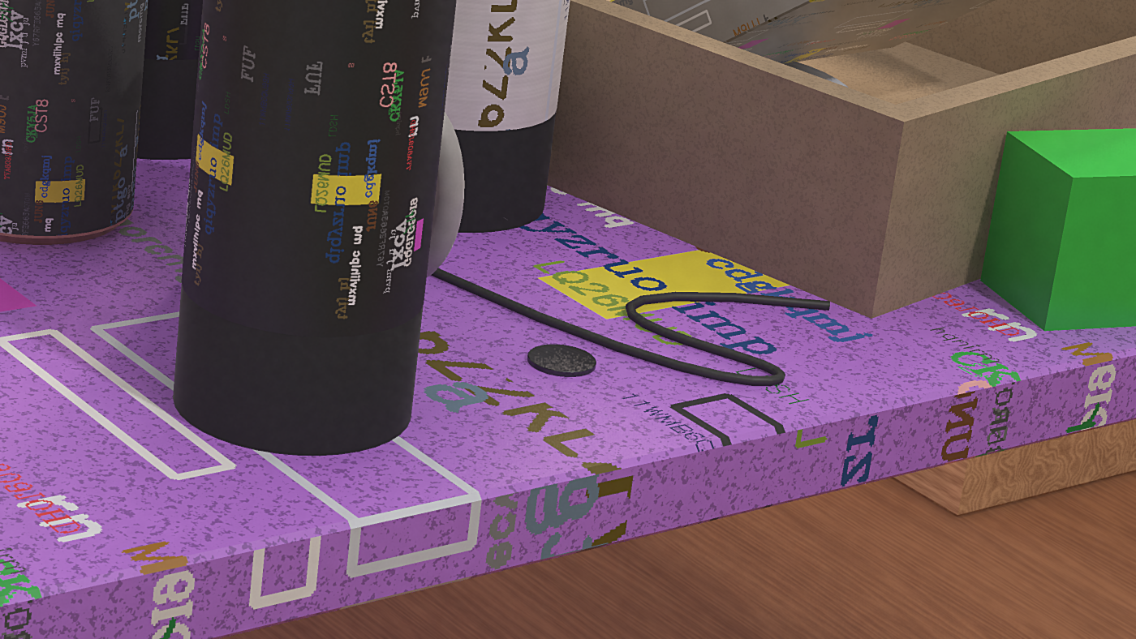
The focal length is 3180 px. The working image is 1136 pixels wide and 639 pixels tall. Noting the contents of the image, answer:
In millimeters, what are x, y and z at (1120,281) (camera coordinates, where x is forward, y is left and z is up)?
(1154, -200, 14)

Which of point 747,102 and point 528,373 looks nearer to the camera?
point 528,373

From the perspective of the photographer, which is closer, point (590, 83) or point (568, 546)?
point (568, 546)

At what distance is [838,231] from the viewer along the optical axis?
1.142m

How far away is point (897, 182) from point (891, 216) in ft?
0.043

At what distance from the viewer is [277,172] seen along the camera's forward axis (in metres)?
0.944

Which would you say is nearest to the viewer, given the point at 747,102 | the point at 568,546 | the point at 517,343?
the point at 568,546

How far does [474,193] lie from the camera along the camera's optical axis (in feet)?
3.831

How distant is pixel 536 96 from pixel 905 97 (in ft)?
0.869

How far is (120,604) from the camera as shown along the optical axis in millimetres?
898

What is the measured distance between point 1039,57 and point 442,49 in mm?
521

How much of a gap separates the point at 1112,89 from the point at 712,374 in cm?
24.4

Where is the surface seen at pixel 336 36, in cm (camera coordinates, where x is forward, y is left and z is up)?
(92.8, 6.8, 8.3)

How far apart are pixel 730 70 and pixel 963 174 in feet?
0.305

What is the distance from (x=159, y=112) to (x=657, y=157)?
0.189m

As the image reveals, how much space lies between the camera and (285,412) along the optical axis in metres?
0.973

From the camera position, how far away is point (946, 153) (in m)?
1.142

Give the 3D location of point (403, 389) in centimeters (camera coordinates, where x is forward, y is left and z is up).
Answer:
(99.5, 5.1, -2.2)

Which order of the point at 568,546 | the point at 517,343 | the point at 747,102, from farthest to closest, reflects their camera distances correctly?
1. the point at 747,102
2. the point at 517,343
3. the point at 568,546

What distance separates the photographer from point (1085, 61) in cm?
120.8

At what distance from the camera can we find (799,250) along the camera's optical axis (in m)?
1.156

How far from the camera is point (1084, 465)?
8.432 ft

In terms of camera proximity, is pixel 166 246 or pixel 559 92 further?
pixel 559 92
